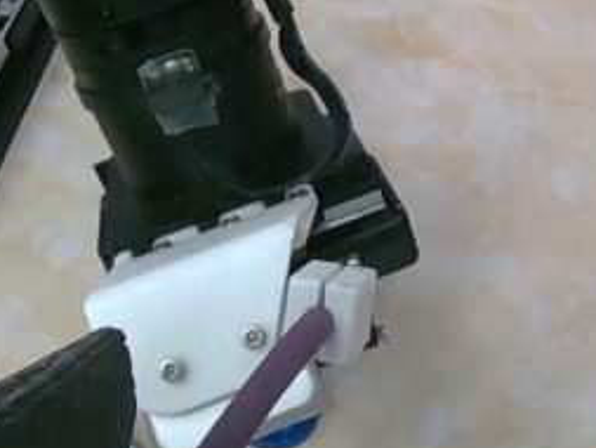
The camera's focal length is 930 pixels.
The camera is 15.2 inches above the table.
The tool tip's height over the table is 9.8 inches.
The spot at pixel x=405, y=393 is 0.0 inches above the table.
